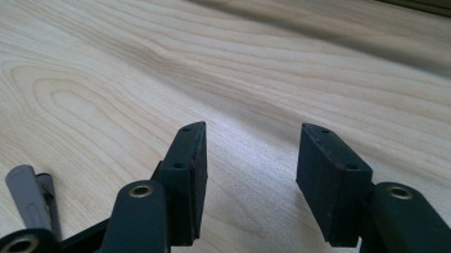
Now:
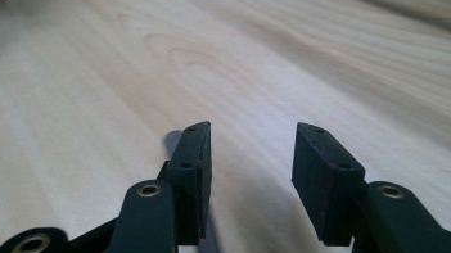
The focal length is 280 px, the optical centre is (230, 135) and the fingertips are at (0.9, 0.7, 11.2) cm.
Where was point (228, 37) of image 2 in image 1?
[93, 61]
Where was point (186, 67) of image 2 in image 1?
[51, 96]
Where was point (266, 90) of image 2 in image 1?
[125, 109]
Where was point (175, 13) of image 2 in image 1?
[44, 42]
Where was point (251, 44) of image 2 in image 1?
[115, 64]
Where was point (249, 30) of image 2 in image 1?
[115, 50]
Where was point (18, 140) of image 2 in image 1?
out of view
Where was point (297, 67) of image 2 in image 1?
[155, 81]
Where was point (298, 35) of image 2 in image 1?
[159, 50]
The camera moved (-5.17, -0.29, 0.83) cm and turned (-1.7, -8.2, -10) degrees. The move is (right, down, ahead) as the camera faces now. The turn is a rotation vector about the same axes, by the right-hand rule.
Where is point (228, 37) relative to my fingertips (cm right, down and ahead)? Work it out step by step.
In image 1: (93, 61)
Lens distortion: small
With the camera's turn undone = (93, 61) rotated by (1.7, 8.2, 10) degrees = (153, 38)
Shift in x = 153 - 228 = -75 px
Pixels from centre = 153 - 230 = -77 px
Depth = (focal length · move right - pixels from centre · move ahead) / shift = (280 · (-5.17) - (-77) · 0.83) / (-75) = (-1447.6 - (-63.91)) / (-75) = -1383.69 / (-75) = 18.4 cm
Right of the camera = (x - centre x) · depth / focal length = (228 - 230) · 18.4 / 280 = -0.1 cm
Down from the camera = (y - centre y) · depth / focal length = (37 - 135) · 18.4 / 280 = -6.4 cm
Offset = (right, down, depth) - fingertips = (-0.1, -6.4, 18.4) - (0.9, 0.7, 11.2) = (-1.0, -7.1, 7.2) cm
Between the fingers? no
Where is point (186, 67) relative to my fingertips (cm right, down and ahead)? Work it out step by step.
In image 1: (51, 96)
Lens distortion: small
With the camera's turn undone = (51, 96) rotated by (1.7, 8.2, 10) degrees = (111, 66)
Shift in x = 111 - 186 = -75 px
Pixels from centre = 111 - 230 = -119 px
Depth = (focal length · move right - pixels from centre · move ahead) / shift = (280 · (-5.17) - (-119) · 0.83) / (-75) = (-1447.6 - (-98.77)) / (-75) = -1348.83 / (-75) = 18.0 cm
Right of the camera = (x - centre x) · depth / focal length = (186 - 230) · 18.0 / 280 = -2.8 cm
Down from the camera = (y - centre y) · depth / focal length = (67 - 135) · 18.0 / 280 = -4.4 cm
Offset = (right, down, depth) - fingertips = (-2.8, -4.4, 18.0) - (0.9, 0.7, 11.2) = (-3.7, -5.1, 6.8) cm
Between the fingers? no
